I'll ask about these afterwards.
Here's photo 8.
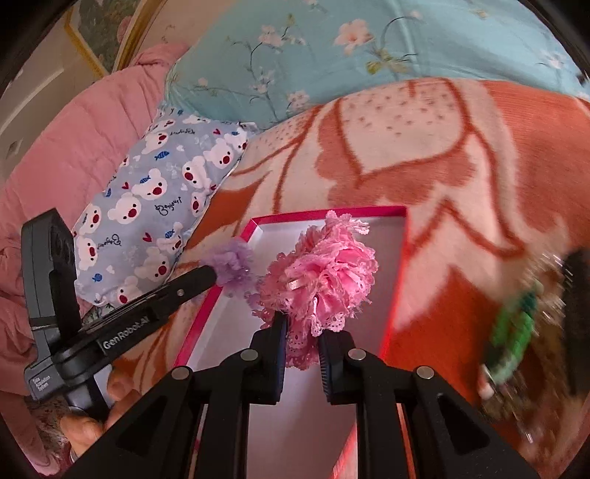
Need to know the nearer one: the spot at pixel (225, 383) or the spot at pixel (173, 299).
The spot at pixel (225, 383)

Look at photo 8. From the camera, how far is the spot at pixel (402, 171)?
24.6cm

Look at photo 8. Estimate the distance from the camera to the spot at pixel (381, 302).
17.4cm

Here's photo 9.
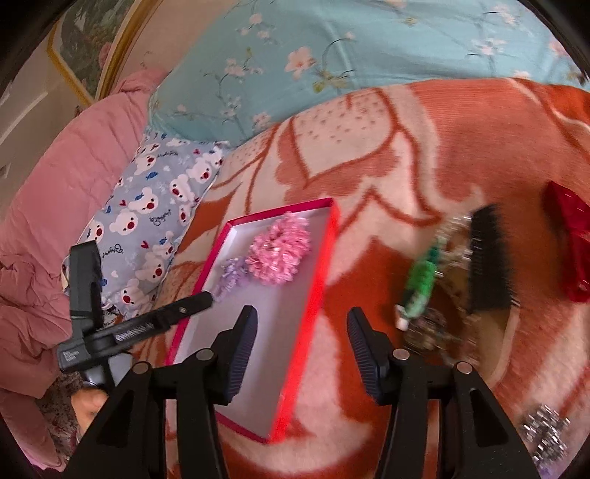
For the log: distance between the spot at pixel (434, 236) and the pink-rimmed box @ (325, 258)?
12.8cm

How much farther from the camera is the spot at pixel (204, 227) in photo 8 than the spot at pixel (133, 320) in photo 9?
30.6cm

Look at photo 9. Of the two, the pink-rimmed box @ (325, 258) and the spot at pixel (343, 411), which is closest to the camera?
The spot at pixel (343, 411)

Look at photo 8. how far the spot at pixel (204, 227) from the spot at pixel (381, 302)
38.7cm

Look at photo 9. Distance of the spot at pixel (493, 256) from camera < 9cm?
No

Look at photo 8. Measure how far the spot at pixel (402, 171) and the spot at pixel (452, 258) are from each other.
12.8cm

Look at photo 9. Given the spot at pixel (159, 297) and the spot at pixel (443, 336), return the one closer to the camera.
The spot at pixel (443, 336)

